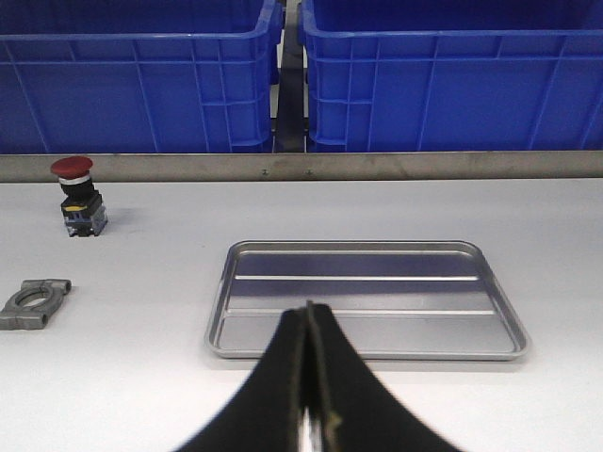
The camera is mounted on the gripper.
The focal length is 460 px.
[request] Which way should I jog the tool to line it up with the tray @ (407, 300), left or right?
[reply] Right
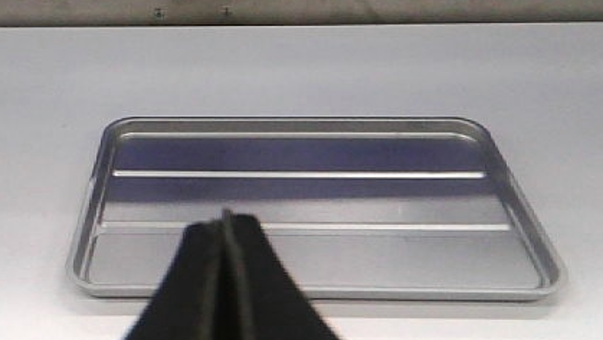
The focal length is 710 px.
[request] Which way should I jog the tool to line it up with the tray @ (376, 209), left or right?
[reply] Right
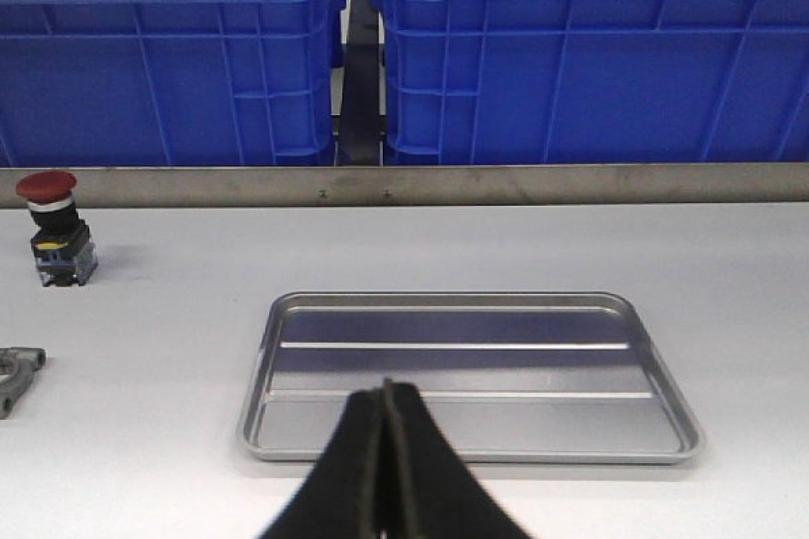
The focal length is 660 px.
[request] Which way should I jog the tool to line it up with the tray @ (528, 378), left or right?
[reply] Right
